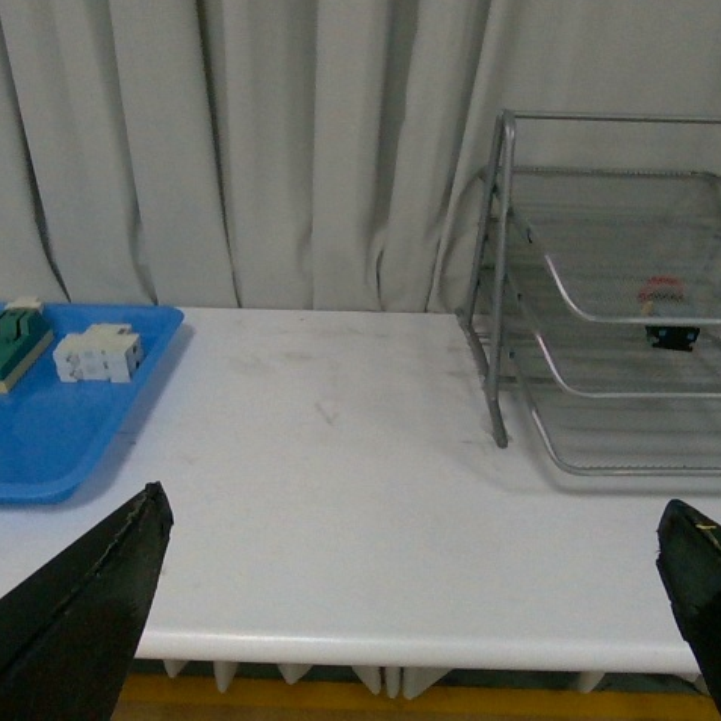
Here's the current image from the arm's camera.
**Question:** Say the green-and-cream switch is blown rightward. Does it drift toward the edge or the middle of the image? Return JSON.
**Answer:** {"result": "the middle"}

**Question:** Looking at this photo's reflection in a mirror, which side of the picture is the white block seen at (99,357) on, left or right? Return JSON.
**Answer:** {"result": "right"}

**Question:** Which way should the green-and-cream switch slide to get closer to the centre of the photo, left or right? Return JSON.
**Answer:** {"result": "right"}

